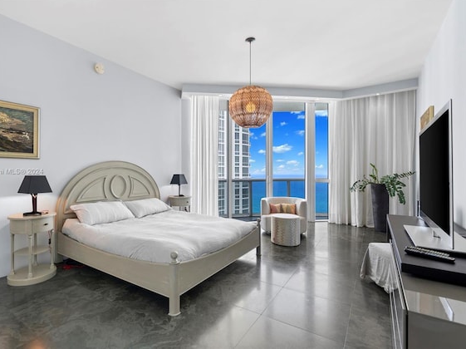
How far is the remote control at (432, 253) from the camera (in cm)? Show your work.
Edge pixels: (404, 248), (455, 259)
True size across the view ~ 27.9 cm
Size in pixels = sqrt((455 - 404)**2 + (259 - 248)**2) = 52 px
Focal length ~ 240 px
Depth = focal length * true size / size in pixels = 240 * 27.9 / 52 = 128.8 cm
